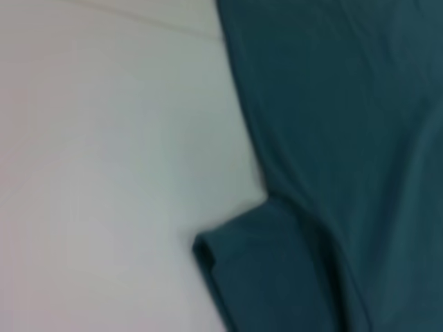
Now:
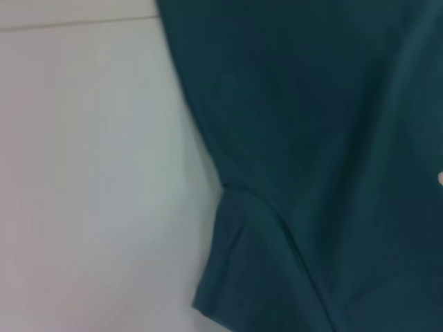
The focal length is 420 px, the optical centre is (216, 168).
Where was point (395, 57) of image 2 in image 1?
[417, 133]
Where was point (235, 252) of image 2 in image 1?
[277, 255]
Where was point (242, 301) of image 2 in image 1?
[281, 304]
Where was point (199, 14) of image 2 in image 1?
[257, 50]
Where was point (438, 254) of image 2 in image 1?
out of view
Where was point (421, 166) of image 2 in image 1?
[441, 226]
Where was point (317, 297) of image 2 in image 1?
[359, 314]
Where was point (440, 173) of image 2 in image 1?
out of view
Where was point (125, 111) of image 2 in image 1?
[186, 102]
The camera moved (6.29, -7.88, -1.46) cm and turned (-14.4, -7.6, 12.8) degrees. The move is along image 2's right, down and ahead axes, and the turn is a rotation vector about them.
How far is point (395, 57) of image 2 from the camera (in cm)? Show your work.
Same point in image 1: (417, 133)
Lens distortion: small
Corrected for the turn = (417, 133) rotated by (14.4, 7.6, -12.8) degrees = (481, -44)
Parallax in y = -44 - 57 = -101 px
Pixels from centre = -44 - 168 = -212 px
Depth = (focal length * move down - pixels from centre * move ahead) / parallax = (420 * (-7.88) - (-212) * (-1.46)) / (-101) = (-3309.6 - 309.52) / (-101) = -3619.12 / (-101) = 35.8 cm
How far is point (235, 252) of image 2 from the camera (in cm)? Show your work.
Same point in image 1: (277, 255)
Lens distortion: small
Corrected for the turn = (277, 255) rotated by (14.4, 7.6, -12.8) degrees = (340, 128)
Parallax in y = 128 - 252 = -124 px
Pixels from centre = 128 - 168 = -40 px
Depth = (focal length * move down - pixels from centre * move ahead) / parallax = (420 * (-7.88) - (-40) * (-1.46)) / (-124) = (-3309.6 - 58.4) / (-124) = -3368 / (-124) = 27.2 cm
